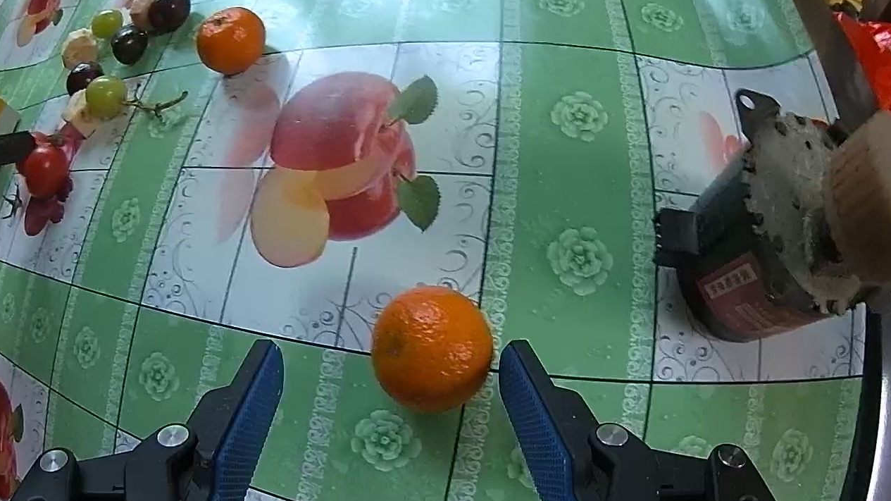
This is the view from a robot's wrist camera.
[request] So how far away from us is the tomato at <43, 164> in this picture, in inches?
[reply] 7.8 in
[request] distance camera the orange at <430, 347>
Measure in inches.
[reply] 4.2 in
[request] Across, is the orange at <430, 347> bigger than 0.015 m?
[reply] yes
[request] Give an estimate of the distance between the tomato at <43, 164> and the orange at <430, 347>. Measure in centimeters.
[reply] 24.4 cm
